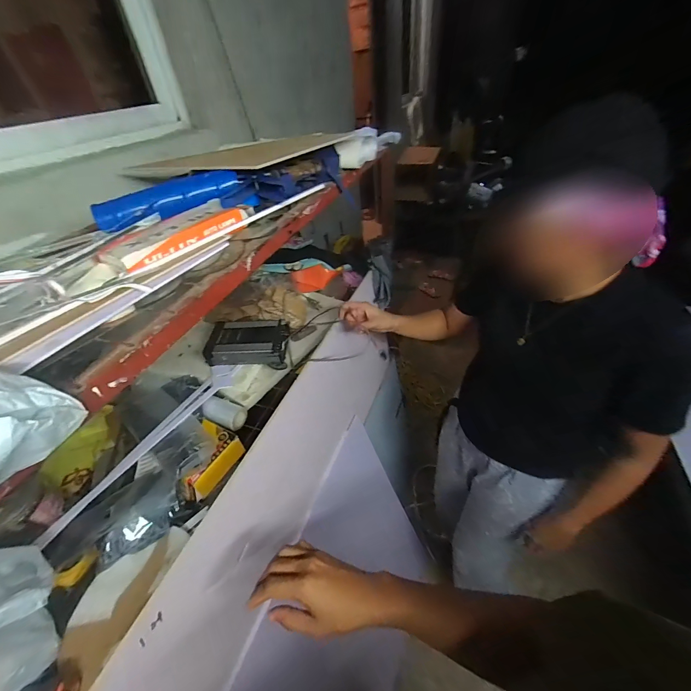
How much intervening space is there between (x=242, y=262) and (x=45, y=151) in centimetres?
58.0

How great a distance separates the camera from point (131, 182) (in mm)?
703

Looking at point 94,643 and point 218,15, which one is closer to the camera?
point 94,643

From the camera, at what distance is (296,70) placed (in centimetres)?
122.0

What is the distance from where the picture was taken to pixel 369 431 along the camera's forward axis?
1.464 m

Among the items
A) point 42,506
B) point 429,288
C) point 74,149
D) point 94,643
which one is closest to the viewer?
point 94,643

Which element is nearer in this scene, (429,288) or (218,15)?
(218,15)

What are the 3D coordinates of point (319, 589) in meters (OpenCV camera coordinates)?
(-0.031, 0.288, 0.390)

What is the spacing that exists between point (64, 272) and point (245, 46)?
3.675 ft

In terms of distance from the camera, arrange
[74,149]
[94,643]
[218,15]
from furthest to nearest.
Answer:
[218,15]
[74,149]
[94,643]

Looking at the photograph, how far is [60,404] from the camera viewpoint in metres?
0.257

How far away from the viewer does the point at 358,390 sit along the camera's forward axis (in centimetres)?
102.7

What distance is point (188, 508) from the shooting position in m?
0.576

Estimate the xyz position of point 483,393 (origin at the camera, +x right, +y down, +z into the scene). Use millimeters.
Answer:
(307, 108, 734)

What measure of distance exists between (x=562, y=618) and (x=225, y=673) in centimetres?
55.2

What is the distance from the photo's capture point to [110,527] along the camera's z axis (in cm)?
52.0

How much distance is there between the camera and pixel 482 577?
3.382ft

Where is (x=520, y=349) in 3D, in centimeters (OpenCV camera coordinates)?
(37.5, 0.9, 70.8)

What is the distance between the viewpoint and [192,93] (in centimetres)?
91.3

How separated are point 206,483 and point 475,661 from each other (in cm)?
46.6

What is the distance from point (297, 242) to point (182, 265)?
0.806 meters

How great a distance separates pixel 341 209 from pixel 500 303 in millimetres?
1363

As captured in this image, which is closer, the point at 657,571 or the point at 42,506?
the point at 42,506
